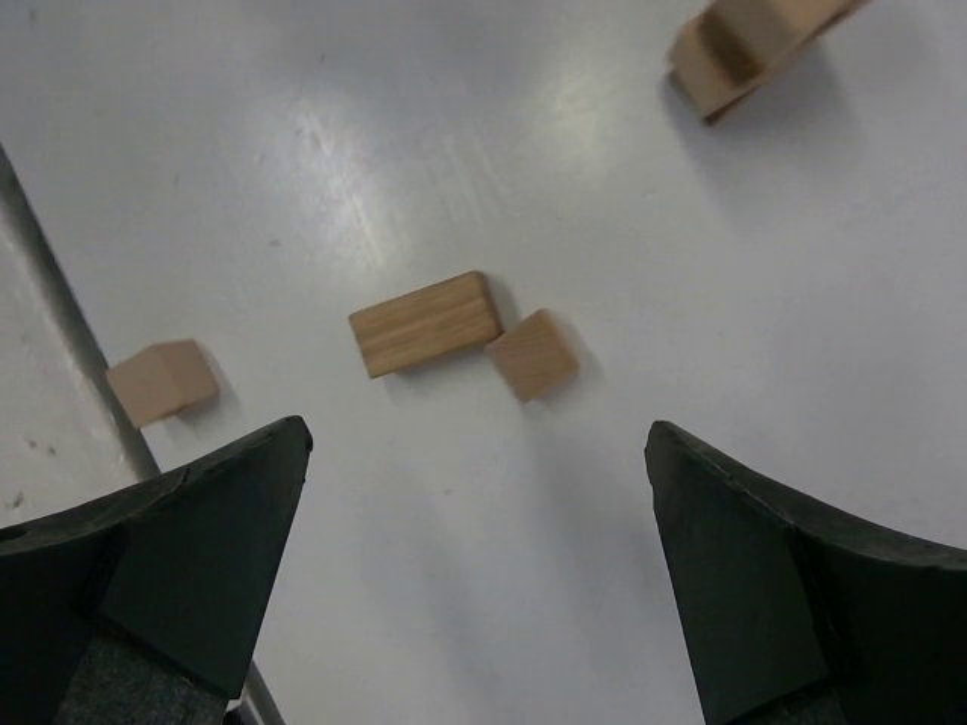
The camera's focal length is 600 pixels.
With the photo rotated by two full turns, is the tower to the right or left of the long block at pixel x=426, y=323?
Right
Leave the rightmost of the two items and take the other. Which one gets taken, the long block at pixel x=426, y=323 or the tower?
The long block
